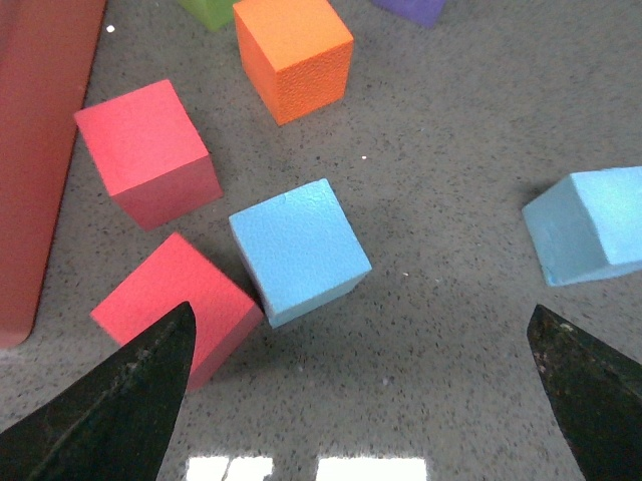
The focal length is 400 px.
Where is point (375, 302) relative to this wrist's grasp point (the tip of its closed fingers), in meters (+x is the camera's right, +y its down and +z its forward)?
(0.027, 0.019, 0.166)

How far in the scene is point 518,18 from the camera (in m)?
0.366

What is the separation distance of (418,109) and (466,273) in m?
0.138

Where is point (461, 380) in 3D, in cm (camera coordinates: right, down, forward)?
(9.1, 8.6, 25.6)

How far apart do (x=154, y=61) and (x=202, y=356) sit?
0.817 feet

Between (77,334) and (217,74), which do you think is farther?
(217,74)

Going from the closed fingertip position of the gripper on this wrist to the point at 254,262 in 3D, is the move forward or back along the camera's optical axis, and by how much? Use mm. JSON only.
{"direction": "forward", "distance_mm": 100}

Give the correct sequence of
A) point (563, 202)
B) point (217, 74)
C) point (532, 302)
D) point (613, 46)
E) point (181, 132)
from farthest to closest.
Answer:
point (613, 46)
point (217, 74)
point (532, 302)
point (563, 202)
point (181, 132)

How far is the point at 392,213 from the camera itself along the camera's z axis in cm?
29.0

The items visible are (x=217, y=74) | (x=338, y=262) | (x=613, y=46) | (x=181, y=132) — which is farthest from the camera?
(x=613, y=46)

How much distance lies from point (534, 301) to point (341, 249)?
15.7 centimetres

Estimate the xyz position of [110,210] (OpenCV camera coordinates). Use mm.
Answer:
(-143, -25, 272)

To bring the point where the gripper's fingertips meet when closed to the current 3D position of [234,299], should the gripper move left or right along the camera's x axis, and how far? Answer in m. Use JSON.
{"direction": "left", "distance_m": 0.053}

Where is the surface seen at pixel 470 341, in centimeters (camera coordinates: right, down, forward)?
(10.0, 6.3, 26.4)

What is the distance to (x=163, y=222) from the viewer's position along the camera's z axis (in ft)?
0.881

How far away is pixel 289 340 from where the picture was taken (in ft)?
0.833

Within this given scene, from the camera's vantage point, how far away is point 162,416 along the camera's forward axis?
8.4 cm

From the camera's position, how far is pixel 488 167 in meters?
0.310

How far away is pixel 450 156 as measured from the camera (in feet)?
1.018

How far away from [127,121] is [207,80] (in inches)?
4.15

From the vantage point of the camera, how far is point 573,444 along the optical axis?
8.5 cm

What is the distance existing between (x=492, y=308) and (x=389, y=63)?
0.704 ft

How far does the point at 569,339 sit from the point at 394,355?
0.179m

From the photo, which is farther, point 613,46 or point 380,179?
point 613,46

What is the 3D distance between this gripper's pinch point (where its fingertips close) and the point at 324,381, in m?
0.160

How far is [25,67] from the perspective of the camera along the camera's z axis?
0.740ft

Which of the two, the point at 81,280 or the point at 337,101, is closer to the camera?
the point at 81,280
